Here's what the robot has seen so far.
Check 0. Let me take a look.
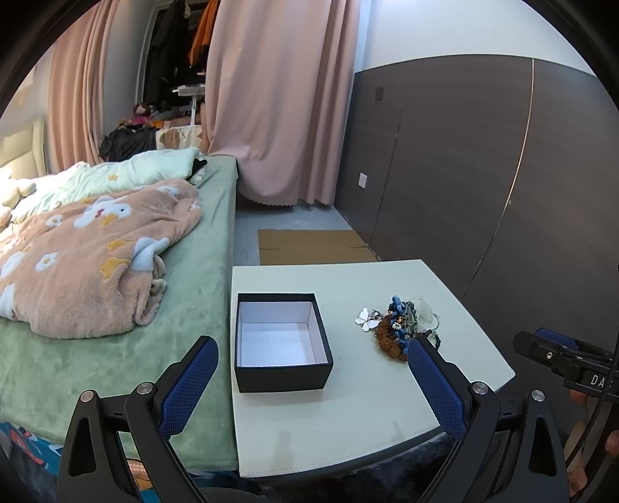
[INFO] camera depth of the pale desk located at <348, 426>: 0.227 meters
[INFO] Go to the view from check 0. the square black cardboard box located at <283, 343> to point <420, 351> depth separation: 0.225 meters
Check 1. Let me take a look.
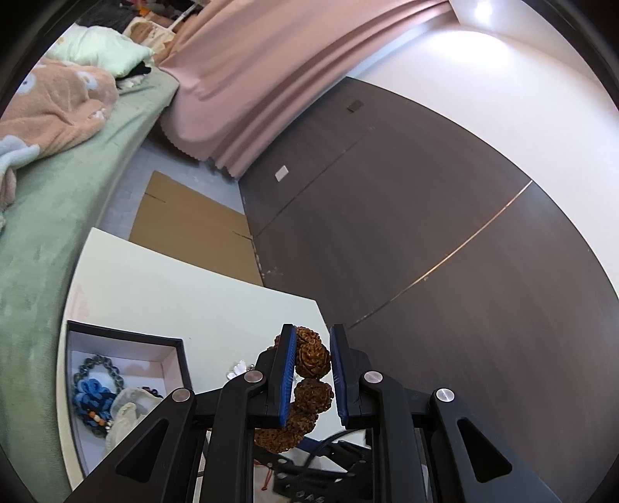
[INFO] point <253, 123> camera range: 1.313 meters
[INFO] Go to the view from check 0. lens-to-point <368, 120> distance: 1.322 meters
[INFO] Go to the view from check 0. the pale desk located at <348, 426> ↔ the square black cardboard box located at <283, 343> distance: 0.144 meters
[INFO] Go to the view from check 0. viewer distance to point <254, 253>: 1.294 meters
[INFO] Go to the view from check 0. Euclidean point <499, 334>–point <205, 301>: 0.857 meters
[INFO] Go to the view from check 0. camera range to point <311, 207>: 1.941 meters
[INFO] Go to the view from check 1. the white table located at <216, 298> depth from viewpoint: 0.311 meters
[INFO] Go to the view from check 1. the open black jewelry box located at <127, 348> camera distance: 0.147 meters
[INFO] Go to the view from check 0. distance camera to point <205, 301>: 0.365 meters
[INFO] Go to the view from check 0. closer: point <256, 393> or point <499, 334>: point <256, 393>
